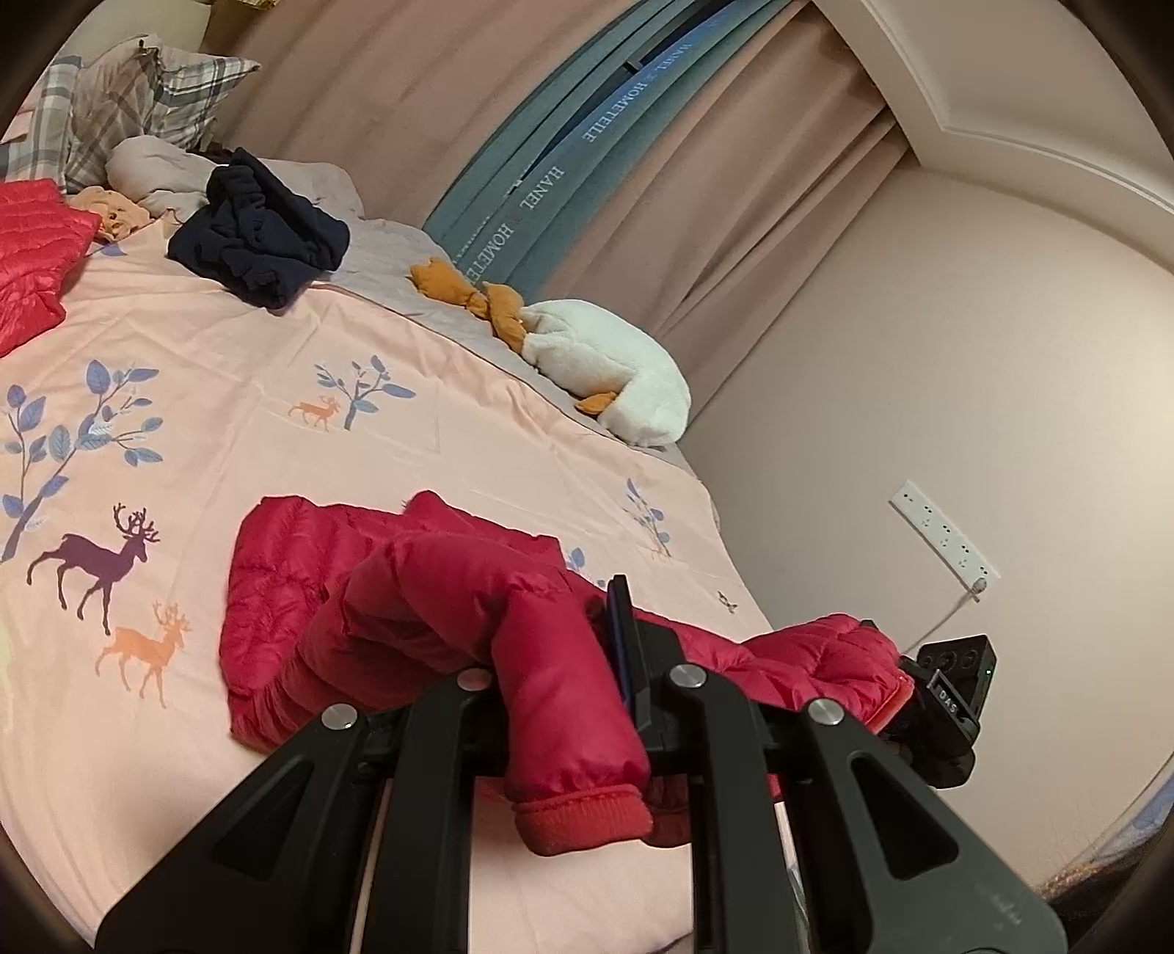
Operator: How big is the white plush toy at 577,343 along its longest side?
Robot: approx. 47.7 cm
Operator: distance from camera to the white plush toy at 577,343?
Robot: approx. 99.4 cm
